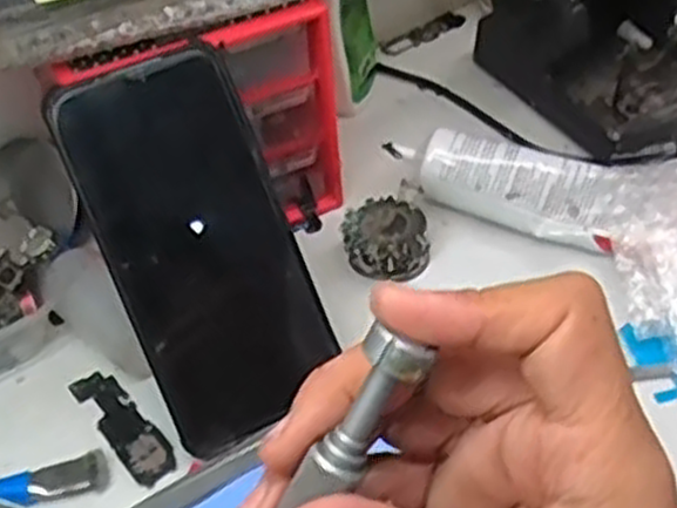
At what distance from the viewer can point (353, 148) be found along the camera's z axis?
54.2 centimetres

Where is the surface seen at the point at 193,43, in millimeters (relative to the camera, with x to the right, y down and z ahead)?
(-62, -90, 395)

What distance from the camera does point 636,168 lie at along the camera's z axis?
1.500 ft

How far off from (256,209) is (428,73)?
0.730 feet

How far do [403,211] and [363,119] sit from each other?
0.377 feet

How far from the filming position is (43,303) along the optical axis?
0.44 metres

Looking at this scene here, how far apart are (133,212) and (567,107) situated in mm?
260

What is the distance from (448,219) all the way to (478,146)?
41mm

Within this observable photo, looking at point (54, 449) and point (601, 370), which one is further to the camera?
point (54, 449)

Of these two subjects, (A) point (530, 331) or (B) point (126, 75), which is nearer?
(A) point (530, 331)

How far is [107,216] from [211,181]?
0.150 ft

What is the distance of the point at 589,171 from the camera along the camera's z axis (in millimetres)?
463

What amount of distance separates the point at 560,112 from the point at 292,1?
0.591 feet

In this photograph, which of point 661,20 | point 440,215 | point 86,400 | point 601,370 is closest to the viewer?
point 601,370

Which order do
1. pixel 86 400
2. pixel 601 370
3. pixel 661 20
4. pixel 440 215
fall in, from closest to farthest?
1. pixel 601 370
2. pixel 86 400
3. pixel 440 215
4. pixel 661 20

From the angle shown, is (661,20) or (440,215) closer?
(440,215)

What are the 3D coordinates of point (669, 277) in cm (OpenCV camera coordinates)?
(14.7, 1.0, 41.0)

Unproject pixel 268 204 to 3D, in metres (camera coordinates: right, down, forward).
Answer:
(-0.030, -0.021, 0.398)

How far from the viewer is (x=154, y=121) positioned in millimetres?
387

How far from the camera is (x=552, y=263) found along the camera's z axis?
1.501ft

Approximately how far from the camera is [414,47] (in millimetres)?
604

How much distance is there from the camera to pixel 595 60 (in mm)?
558

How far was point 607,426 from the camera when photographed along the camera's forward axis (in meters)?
0.21
